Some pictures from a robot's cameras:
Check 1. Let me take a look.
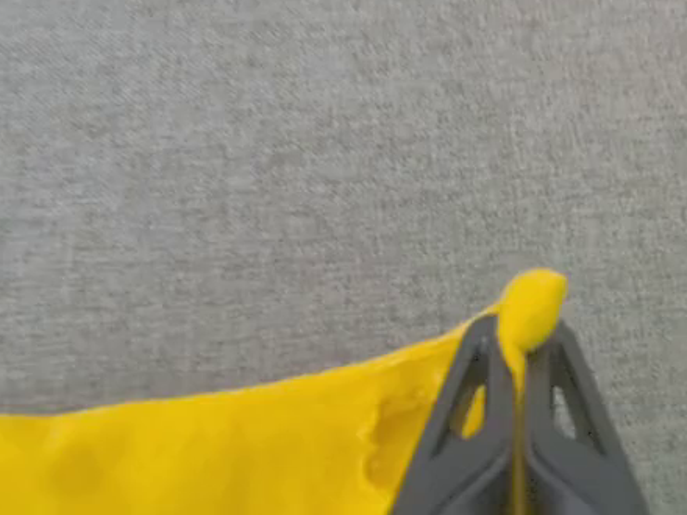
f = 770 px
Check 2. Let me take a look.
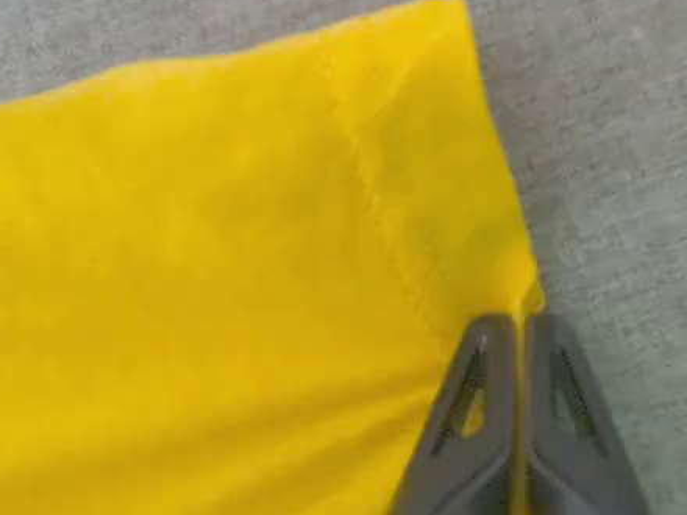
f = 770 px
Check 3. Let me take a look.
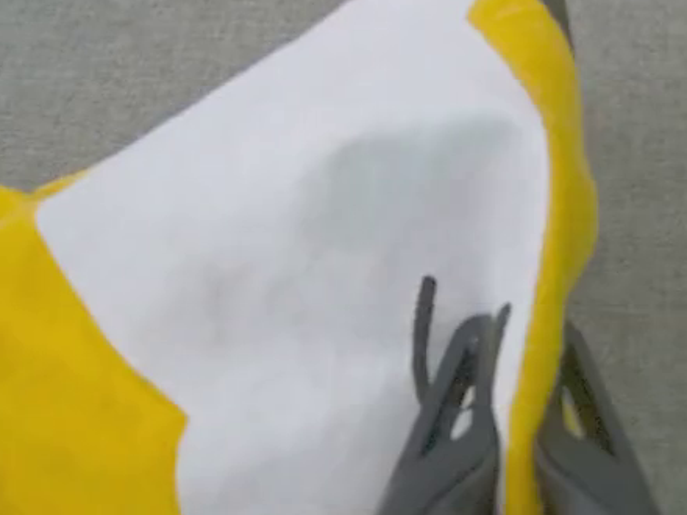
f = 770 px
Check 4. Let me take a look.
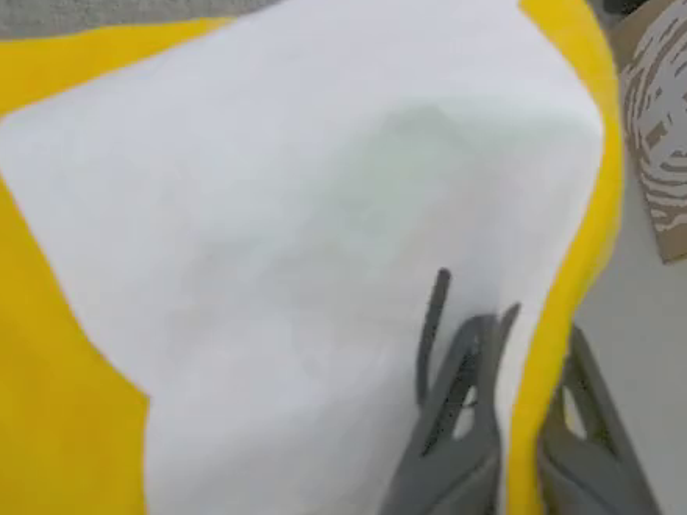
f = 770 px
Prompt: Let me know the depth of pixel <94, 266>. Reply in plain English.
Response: The distance from the camera to pixel <94, 266> is 6.2 in.

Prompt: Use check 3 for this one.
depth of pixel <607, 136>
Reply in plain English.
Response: Pixel <607, 136> lies at roughly 6.9 in from the camera.

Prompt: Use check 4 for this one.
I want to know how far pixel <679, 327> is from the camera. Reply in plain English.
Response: Pixel <679, 327> lies at roughly 24.9 in from the camera.

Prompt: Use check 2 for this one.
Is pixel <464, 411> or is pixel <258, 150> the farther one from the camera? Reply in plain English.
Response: Comparing pixel <258, 150> and pixel <464, 411>, the more distant object is pixel <258, 150>.

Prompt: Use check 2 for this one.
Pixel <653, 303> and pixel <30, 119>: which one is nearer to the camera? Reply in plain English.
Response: Pixel <653, 303> and pixel <30, 119> differ in depth, and the closer of them is pixel <653, 303>.

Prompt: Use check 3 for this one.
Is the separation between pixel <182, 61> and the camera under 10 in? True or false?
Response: true

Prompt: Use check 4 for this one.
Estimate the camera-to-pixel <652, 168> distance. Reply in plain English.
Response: The camera sees pixel <652, 168> at a depth of 25.2 in.

